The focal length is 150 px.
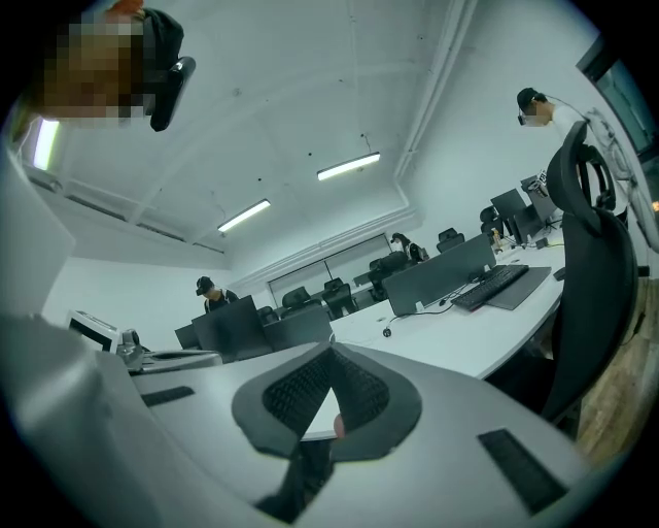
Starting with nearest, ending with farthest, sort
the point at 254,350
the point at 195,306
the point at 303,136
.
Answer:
the point at 254,350 < the point at 303,136 < the point at 195,306

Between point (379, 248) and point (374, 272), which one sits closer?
point (374, 272)

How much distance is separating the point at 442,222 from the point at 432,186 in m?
0.777

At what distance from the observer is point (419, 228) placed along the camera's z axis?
375.0cm

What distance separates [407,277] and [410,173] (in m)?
3.591

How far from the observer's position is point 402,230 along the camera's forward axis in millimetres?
3851

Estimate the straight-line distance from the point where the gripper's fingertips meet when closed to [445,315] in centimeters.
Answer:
77.0

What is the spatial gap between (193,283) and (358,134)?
4.605 metres

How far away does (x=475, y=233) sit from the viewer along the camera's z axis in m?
2.060

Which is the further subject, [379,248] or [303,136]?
[379,248]

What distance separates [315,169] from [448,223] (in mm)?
2953

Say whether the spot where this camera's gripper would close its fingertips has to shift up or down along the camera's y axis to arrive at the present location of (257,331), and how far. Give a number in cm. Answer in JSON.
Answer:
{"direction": "down", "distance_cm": 32.8}

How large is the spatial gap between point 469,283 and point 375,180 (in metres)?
3.704

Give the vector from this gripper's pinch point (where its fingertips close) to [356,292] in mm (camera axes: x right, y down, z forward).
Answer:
(566, 573, 3280)

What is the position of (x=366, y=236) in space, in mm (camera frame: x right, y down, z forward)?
(900, -716, 3971)

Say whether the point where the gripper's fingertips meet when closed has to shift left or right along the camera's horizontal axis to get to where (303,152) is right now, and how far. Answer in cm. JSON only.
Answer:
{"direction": "left", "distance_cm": 51.3}

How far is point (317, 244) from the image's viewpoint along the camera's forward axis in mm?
3580

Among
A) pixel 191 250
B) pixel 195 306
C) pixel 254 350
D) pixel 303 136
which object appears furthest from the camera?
pixel 191 250

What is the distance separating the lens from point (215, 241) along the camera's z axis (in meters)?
3.781

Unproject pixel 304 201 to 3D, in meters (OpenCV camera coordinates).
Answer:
(-0.694, -1.590, 3.767)

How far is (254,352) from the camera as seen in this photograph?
0.792 meters

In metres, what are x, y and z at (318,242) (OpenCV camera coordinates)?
(-0.296, -0.489, 3.546)

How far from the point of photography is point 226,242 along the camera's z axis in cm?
402.9

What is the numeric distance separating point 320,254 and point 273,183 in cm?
199.4

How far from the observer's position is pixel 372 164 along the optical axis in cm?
328.0

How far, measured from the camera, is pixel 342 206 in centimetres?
366.0

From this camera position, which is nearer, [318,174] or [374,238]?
[318,174]
